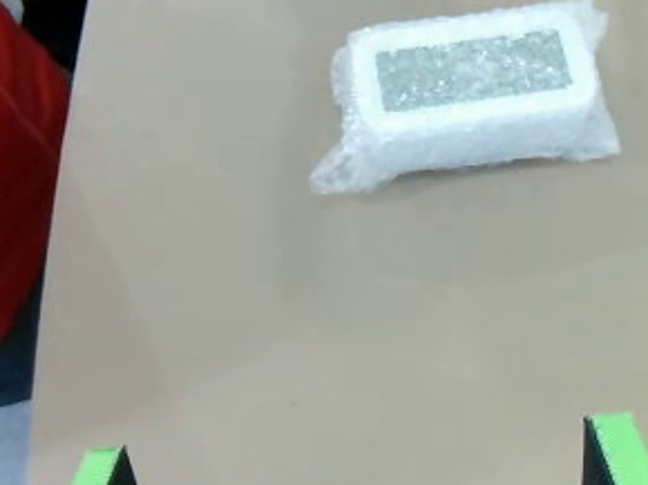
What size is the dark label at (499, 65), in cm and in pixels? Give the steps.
Physical span ≈ 10.8 cm
Edges: (381, 82), (564, 57)
Span in the image = √((564 - 381)² + (82 - 57)²) = 185 px
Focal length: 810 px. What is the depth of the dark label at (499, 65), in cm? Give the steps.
Depth = focal length × physical span / span in the image = 810 × 10.8 / 185 = 47.3 cm
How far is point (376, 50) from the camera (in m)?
0.462
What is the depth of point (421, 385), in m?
0.444
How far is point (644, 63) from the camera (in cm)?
50.4
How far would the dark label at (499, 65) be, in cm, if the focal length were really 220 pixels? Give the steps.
Depth = focal length × physical span / span in the image = 220 × 10.8 / 185 = 12.8 cm
